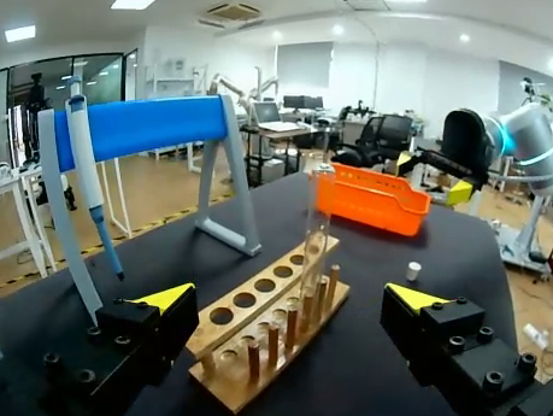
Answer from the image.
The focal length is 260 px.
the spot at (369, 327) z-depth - 29.7 cm.
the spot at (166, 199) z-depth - 261.0 cm.
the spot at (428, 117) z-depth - 409.9 cm.
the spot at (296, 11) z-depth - 327.8 cm.
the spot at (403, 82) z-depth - 415.1 cm.
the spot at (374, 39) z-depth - 404.6 cm.
